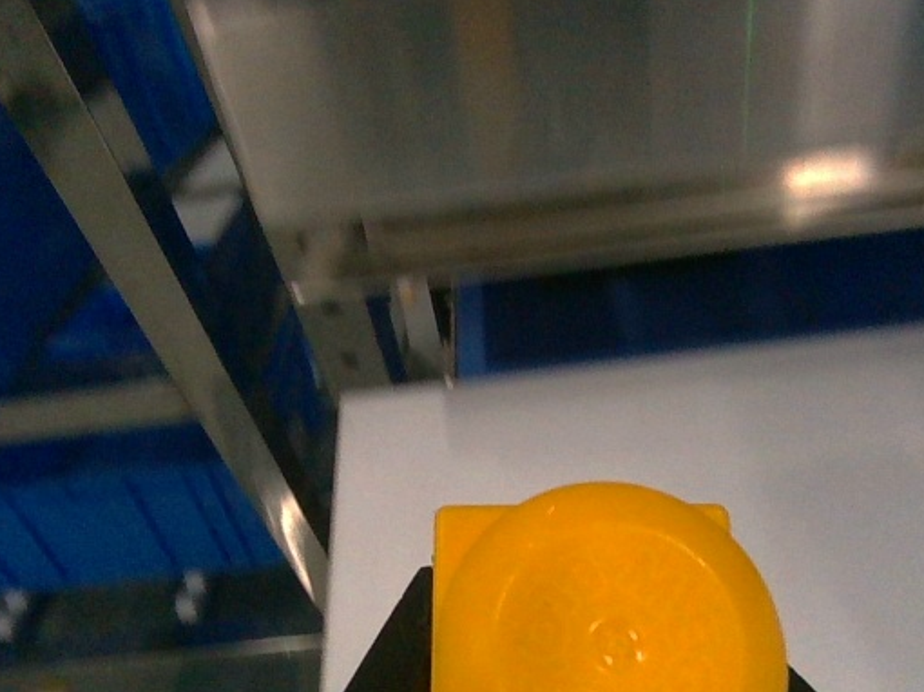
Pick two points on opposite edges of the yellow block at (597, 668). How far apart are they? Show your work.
Real size ≈ 3.1 cm
Opposite edges: (432, 668), (787, 668)
Size in the image = 787 − 432 = 355 px
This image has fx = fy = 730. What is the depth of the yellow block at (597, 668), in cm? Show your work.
Distance from the camera = focal length × real size / size in the image = 730 × 3.1 / 355 = 6.4 cm
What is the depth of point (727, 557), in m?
0.066
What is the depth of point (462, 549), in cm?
7.9
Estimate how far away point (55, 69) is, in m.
0.308
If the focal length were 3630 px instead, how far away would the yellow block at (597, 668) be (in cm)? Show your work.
Distance from the camera = focal length × real size / size in the image = 3630 × 3.1 / 355 = 31.7 cm
